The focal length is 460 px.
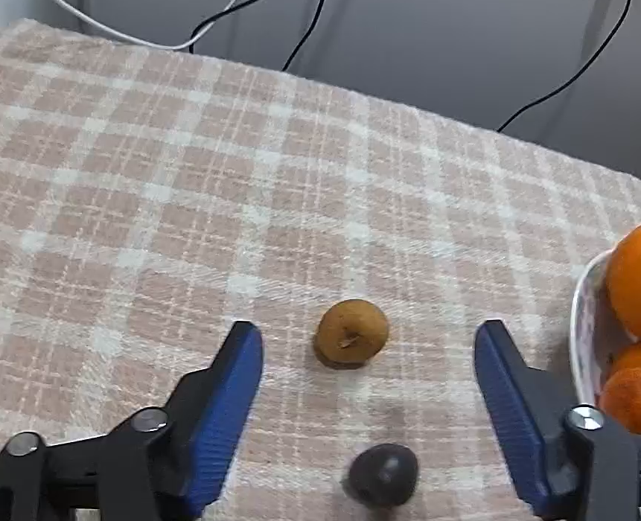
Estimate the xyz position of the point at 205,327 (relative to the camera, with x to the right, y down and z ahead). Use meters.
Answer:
(-0.045, 0.027, 0.176)

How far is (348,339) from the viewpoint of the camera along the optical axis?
0.17 metres

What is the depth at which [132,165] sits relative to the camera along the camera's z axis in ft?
0.68

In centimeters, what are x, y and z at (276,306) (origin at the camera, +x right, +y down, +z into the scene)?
(-1.8, 1.9, 19.1)

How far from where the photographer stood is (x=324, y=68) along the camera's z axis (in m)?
0.44

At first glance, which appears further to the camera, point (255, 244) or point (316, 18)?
point (316, 18)

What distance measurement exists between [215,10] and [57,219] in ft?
0.98

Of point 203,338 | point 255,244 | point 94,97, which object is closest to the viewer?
point 203,338

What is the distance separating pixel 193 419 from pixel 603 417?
0.248ft

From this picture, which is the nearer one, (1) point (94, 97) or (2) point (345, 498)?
(2) point (345, 498)

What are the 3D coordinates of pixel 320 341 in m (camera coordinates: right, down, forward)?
(0.000, 0.032, 0.176)

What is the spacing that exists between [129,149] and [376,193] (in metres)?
0.13

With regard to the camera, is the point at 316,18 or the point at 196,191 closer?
the point at 196,191

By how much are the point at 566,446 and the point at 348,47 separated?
0.42 metres

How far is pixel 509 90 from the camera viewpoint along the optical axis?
446 millimetres

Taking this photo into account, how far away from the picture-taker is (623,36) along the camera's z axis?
0.37 m

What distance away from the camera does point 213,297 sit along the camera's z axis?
0.18 meters

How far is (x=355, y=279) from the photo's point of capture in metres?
0.21

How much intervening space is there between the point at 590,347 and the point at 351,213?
140mm

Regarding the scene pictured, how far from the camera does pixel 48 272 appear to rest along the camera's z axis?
0.17 meters

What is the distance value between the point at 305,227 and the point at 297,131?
0.221 ft

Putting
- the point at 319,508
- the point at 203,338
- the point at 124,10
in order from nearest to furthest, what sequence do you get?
the point at 319,508
the point at 203,338
the point at 124,10

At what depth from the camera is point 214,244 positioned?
198 mm
